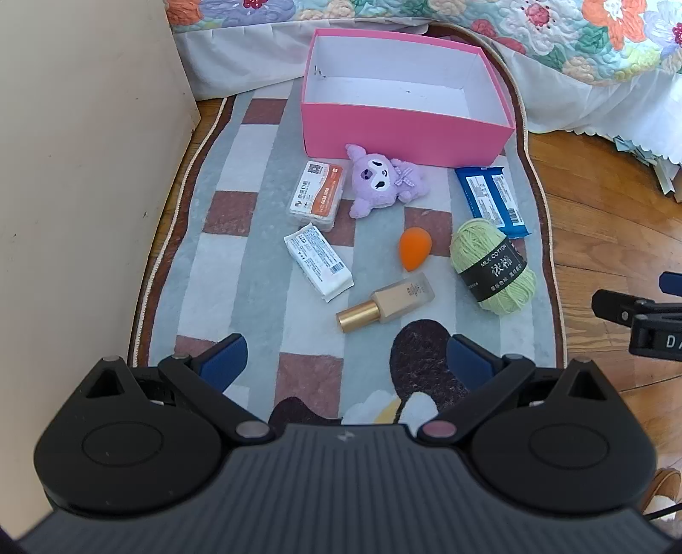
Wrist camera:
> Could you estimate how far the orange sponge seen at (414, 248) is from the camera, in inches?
14.6 inches.
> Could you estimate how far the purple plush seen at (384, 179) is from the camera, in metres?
I'd say 0.398 metres.
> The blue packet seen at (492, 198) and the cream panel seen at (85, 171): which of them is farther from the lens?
The blue packet is the more distant one.
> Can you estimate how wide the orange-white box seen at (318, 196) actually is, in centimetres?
Best guess: 5.8 centimetres.
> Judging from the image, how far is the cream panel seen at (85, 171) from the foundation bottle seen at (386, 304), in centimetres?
Close to 35.2 centimetres.
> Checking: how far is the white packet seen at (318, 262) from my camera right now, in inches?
The white packet seen at (318, 262) sits about 14.4 inches away.
